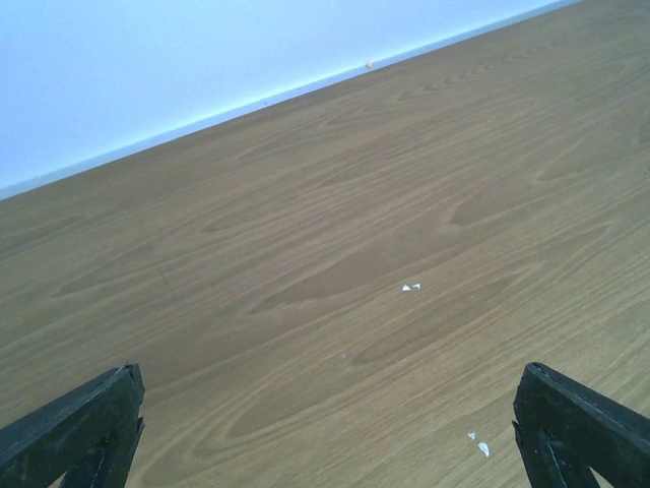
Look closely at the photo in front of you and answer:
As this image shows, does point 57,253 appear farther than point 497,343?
Yes

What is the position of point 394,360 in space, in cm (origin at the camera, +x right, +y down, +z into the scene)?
(5.2, 8.2, 29.1)

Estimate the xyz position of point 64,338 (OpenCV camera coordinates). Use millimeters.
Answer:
(-195, 68, 297)

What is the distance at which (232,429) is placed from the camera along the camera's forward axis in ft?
0.869

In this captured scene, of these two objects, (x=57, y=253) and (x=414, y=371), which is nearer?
(x=414, y=371)

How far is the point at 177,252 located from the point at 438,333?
0.734ft

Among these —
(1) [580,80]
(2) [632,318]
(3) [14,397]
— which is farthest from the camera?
(1) [580,80]

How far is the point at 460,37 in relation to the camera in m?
0.532

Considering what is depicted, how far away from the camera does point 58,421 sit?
0.221 ft

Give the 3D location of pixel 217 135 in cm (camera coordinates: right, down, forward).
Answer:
(-11.1, -11.8, 41.7)

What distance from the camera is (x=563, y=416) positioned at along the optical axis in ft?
0.250

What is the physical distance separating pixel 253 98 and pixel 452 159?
0.233 metres

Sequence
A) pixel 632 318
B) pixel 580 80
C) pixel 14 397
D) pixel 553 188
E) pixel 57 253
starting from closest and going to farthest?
pixel 14 397, pixel 632 318, pixel 57 253, pixel 553 188, pixel 580 80

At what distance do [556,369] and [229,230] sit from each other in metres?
0.282

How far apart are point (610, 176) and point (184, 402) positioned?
438mm

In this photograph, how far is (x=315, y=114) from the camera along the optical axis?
0.437 metres

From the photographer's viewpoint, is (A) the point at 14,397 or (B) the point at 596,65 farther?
(B) the point at 596,65

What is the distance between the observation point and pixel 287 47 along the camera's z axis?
1.413ft

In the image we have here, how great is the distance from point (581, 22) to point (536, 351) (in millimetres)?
506

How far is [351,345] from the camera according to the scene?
297 mm

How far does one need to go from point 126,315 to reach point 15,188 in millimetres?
199

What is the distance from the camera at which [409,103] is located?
44.9 centimetres

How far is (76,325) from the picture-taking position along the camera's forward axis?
30.3 cm
